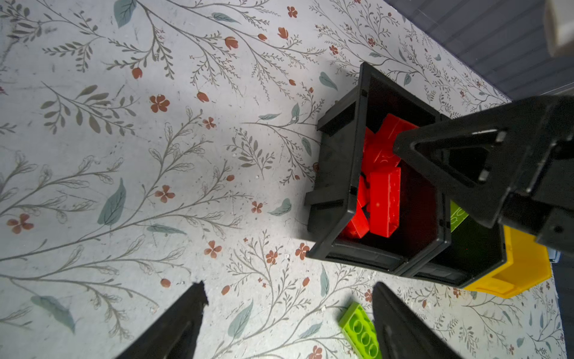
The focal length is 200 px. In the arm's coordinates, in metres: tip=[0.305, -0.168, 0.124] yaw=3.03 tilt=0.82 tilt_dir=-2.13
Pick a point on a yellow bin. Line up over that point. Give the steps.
Yellow bin: at (521, 251)
Spot straight below the gripper: (238, 263)
Error right in the image ≈ 0.403 m
Error up in the image ≈ 0.001 m
Image right, in the arm's axes = (cos(yaw), sin(yaw)) = (cos(3.03), sin(3.03)) = (-0.994, 0.111)
Image up, in the arm's axes = (-sin(yaw), cos(yaw)) = (-0.111, -0.994)
Move = error right * image right + error up * image up = 0.403 * (-0.994, 0.111) + 0.001 * (-0.111, -0.994) = (-0.401, 0.044) m
Goal = tip + move = (0.305, -0.168) + (-0.401, 0.044) = (-0.096, -0.124) m
Length of the move = sqrt((-0.401)^2 + 0.044^2) = 0.403 m
Lined up already (within 0.02 m)? 0.403 >= 0.02, so no
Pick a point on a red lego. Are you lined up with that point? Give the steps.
Red lego: at (385, 180)
Spot straight below the gripper: (238, 263)
Error right in the image ≈ 0.133 m
Error up in the image ≈ 0.074 m
Image right, in the arm's axes = (cos(yaw), sin(yaw)) = (cos(3.03), sin(3.03)) = (-0.994, 0.111)
Image up, in the arm's axes = (-sin(yaw), cos(yaw)) = (-0.111, -0.994)
Move = error right * image right + error up * image up = 0.133 * (-0.994, 0.111) + 0.074 * (-0.111, -0.994) = (-0.140, -0.059) m
Goal = tip + move = (0.305, -0.168) + (-0.140, -0.059) = (0.165, -0.227) m
Length of the move = sqrt((-0.140)^2 + (-0.059)^2) = 0.152 m
Lined up (within 0.02 m)? 0.152 >= 0.02, so no
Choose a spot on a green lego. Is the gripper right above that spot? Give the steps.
Green lego: at (357, 328)
Spot straight below the gripper: (238, 263)
Error right in the image ≈ 0.133 m
Error up in the image ≈ -0.070 m
Image right, in the arm's axes = (cos(yaw), sin(yaw)) = (cos(3.03), sin(3.03)) = (-0.994, 0.111)
Image up, in the arm's axes = (-sin(yaw), cos(yaw)) = (-0.111, -0.994)
Move = error right * image right + error up * image up = 0.133 * (-0.994, 0.111) + (-0.070) * (-0.111, -0.994) = (-0.124, 0.084) m
Goal = tip + move = (0.305, -0.168) + (-0.124, 0.084) = (0.181, -0.084) m
Length of the move = sqrt((-0.124)^2 + 0.084^2) = 0.150 m
Lined up (within 0.02 m)? 0.150 >= 0.02, so no
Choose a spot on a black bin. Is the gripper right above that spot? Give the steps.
Black bin: at (421, 237)
Spot straight below the gripper: (238, 263)
Error right in the image ≈ 0.174 m
Error up in the image ≈ 0.021 m
Image right, in the arm's axes = (cos(yaw), sin(yaw)) = (cos(3.03), sin(3.03)) = (-0.994, 0.111)
Image up, in the arm's axes = (-sin(yaw), cos(yaw)) = (-0.111, -0.994)
Move = error right * image right + error up * image up = 0.174 * (-0.994, 0.111) + 0.021 * (-0.111, -0.994) = (-0.175, -0.002) m
Goal = tip + move = (0.305, -0.168) + (-0.175, -0.002) = (0.130, -0.170) m
Length of the move = sqrt((-0.175)^2 + (-0.002)^2) = 0.175 m
Lined up (within 0.02 m)? 0.175 >= 0.02, so no
